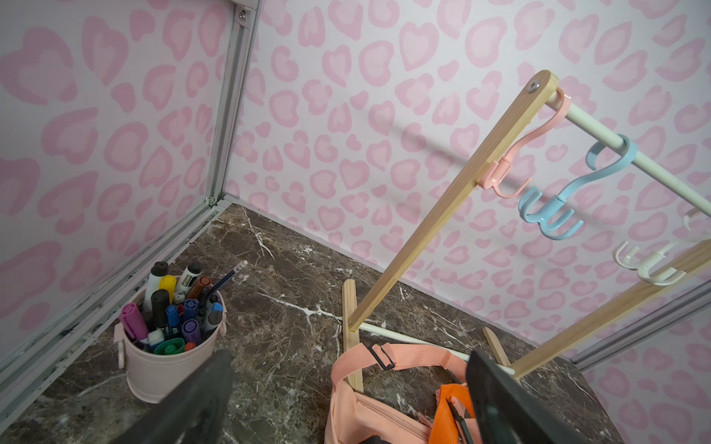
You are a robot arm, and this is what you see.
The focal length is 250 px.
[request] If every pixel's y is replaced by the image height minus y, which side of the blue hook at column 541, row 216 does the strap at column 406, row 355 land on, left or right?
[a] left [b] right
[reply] [a]
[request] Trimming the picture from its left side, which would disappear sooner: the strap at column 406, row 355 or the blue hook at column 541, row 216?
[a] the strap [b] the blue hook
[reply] [a]
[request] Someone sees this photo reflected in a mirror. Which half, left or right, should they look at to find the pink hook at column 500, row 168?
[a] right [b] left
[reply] [b]
